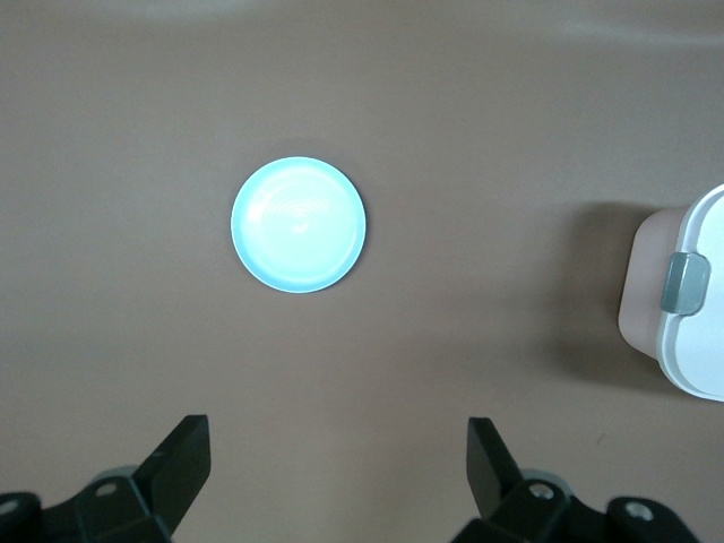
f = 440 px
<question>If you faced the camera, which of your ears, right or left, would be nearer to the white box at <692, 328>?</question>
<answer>left</answer>
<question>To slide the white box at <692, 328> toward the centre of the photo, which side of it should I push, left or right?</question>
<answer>right</answer>
